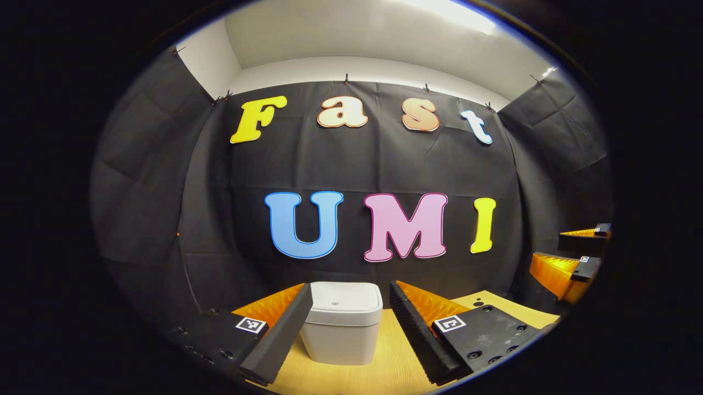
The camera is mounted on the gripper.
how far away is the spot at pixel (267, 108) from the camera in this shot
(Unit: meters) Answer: 0.741 m from the camera.
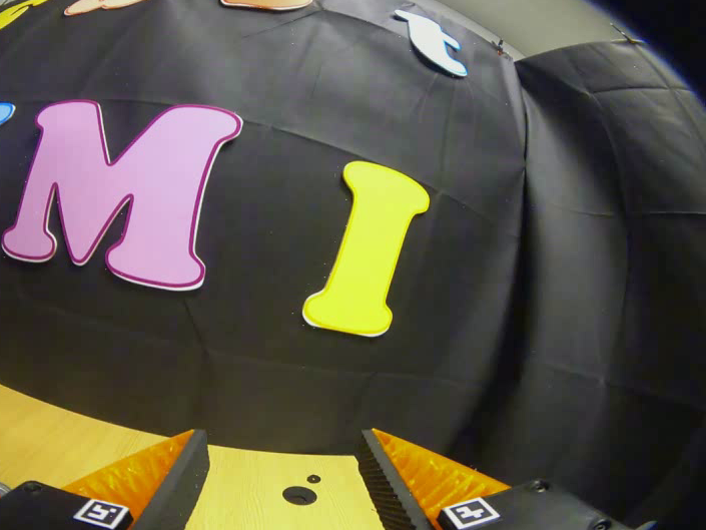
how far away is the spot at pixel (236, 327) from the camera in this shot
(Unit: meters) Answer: 0.444 m from the camera.
